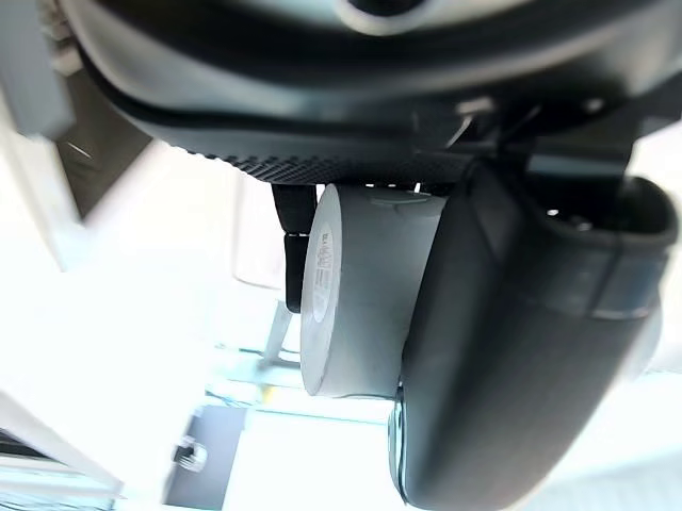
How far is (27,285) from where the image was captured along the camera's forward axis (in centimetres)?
16.5

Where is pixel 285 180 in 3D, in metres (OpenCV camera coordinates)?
(-0.022, -0.029, 0.099)

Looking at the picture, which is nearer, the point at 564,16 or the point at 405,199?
the point at 564,16

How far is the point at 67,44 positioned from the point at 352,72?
0.186 m

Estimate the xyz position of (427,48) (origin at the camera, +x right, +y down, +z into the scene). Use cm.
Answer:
(1.0, -3.0, 4.3)

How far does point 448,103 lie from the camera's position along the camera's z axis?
0.158ft

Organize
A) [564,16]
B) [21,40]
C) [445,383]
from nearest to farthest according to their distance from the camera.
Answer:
[564,16] < [445,383] < [21,40]

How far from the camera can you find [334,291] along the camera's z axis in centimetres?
8.0

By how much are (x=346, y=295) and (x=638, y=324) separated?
5.3 centimetres

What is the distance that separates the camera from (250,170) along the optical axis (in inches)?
3.35

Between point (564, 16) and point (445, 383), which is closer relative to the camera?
point (564, 16)

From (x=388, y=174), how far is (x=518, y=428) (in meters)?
0.067

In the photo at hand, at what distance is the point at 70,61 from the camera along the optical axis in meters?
0.150

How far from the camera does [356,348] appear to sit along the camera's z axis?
0.261ft

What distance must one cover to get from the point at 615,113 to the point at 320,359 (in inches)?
3.07

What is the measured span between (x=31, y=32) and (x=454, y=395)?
0.208 meters

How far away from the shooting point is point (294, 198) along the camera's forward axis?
131mm

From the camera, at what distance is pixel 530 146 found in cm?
4.7

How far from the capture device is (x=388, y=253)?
0.080 m

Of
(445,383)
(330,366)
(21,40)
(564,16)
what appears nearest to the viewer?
(564,16)

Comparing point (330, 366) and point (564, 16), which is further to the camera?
point (330, 366)

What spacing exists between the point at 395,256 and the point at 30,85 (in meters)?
0.179

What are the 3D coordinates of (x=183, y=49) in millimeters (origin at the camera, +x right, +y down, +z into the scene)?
(-25, -32, 46)
